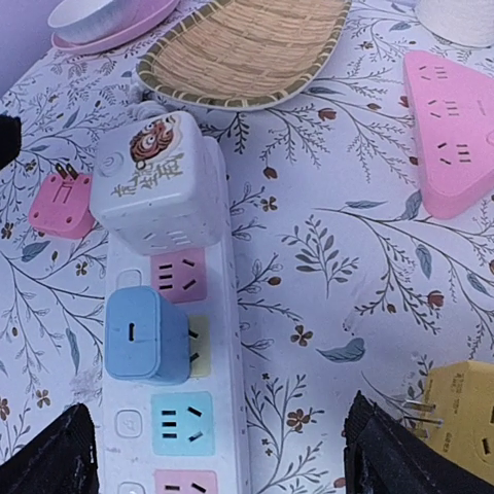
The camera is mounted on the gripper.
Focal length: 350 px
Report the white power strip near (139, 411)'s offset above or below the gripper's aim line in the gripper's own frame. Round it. Down 7 centimetres.
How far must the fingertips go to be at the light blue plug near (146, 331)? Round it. 6 centimetres.
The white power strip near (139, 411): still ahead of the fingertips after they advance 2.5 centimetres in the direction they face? Yes.
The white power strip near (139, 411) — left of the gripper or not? Yes.
